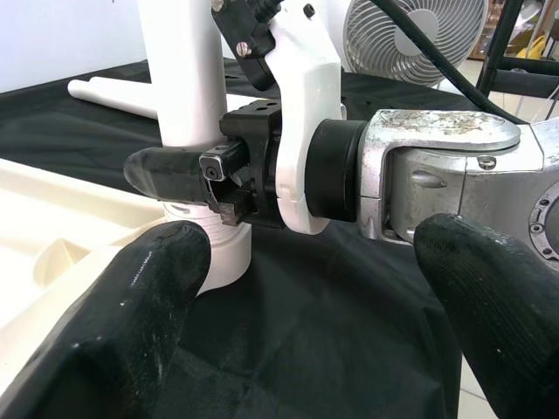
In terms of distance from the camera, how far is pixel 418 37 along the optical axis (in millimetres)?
159

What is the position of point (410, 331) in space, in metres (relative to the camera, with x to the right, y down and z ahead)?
(0.073, 0.070, 0.201)

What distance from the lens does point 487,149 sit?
12.2cm

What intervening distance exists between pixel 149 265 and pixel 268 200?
0.272 feet

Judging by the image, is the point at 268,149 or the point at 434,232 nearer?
the point at 434,232

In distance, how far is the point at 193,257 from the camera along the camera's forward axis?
88mm

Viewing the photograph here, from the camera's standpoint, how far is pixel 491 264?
70 millimetres

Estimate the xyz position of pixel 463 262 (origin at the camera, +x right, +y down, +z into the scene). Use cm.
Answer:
(4.0, 1.2, 7.8)

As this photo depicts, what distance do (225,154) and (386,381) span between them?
13.5 cm

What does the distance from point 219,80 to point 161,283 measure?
11.8cm

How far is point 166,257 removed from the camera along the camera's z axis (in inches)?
2.98

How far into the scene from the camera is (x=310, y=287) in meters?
0.23

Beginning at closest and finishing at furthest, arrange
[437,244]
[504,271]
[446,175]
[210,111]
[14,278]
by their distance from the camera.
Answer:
[504,271] < [437,244] < [446,175] < [210,111] < [14,278]

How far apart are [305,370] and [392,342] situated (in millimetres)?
52

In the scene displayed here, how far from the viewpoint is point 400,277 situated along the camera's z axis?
0.764ft

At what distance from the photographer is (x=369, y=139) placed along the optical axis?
0.430 ft

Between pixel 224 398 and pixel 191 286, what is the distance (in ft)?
0.35

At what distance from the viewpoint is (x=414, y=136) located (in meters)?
0.13

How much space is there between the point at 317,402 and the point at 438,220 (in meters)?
0.12

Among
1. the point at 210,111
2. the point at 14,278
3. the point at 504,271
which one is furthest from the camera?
the point at 14,278

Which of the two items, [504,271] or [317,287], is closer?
[504,271]

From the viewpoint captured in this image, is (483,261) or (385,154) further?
(385,154)

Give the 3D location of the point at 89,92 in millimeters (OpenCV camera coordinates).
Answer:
(-263, -157, 481)
